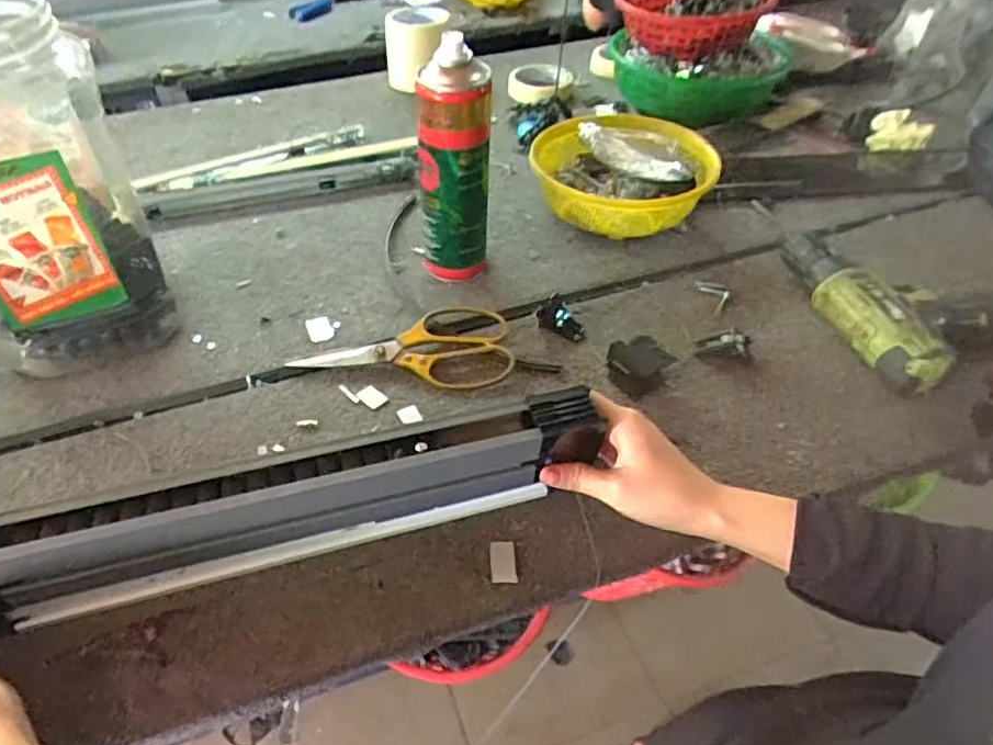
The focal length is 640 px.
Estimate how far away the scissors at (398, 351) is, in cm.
57.8
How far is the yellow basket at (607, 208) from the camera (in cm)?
71.1
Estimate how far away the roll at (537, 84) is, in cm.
96.6
